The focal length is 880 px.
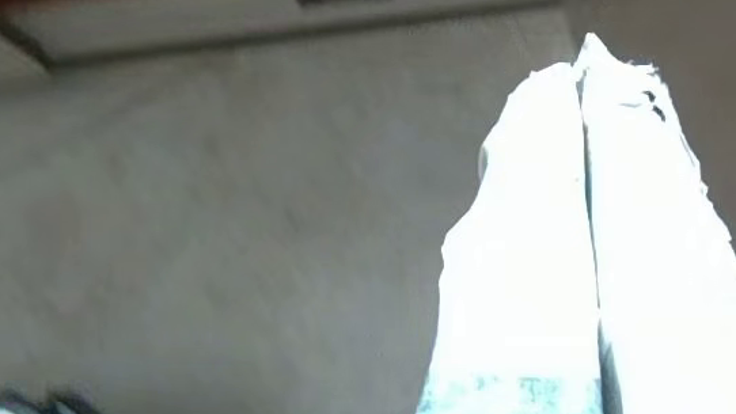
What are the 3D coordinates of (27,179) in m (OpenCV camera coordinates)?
(-0.273, -0.025, 0.768)

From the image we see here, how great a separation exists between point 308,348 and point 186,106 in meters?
0.228

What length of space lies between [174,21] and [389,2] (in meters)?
0.167

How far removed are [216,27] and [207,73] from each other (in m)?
0.064

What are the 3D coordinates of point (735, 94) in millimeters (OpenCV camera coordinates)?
(154, -47, 346)

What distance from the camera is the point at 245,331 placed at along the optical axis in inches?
28.44

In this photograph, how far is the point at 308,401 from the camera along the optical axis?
70.6 cm

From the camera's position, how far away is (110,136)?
76.7 cm

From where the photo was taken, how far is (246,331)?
72.2 centimetres

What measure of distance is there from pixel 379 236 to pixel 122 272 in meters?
0.206

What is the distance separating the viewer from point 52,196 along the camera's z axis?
76.2 centimetres

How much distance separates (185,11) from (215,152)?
123 millimetres

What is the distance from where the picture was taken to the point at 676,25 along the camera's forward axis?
0.399 meters

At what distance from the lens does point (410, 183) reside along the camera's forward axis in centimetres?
72.9

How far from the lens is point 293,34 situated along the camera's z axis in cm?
76.5

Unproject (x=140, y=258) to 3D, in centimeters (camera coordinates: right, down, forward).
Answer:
(-17.8, 3.9, 74.4)

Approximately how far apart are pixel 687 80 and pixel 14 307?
1.861ft

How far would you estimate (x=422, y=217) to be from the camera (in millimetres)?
722
